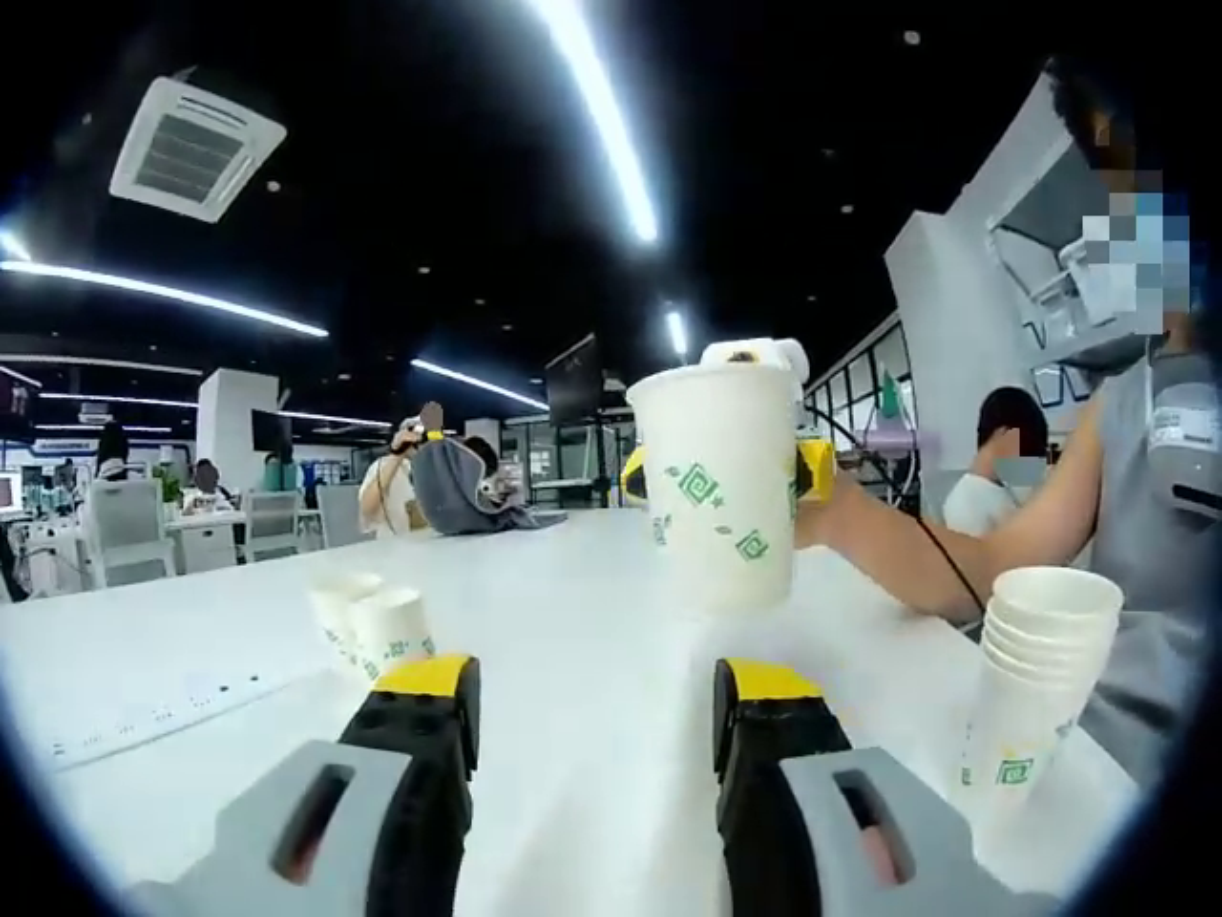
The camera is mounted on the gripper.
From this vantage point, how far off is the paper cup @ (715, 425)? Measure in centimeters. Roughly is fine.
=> 12 cm
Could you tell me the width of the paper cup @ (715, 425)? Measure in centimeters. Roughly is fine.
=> 5 cm
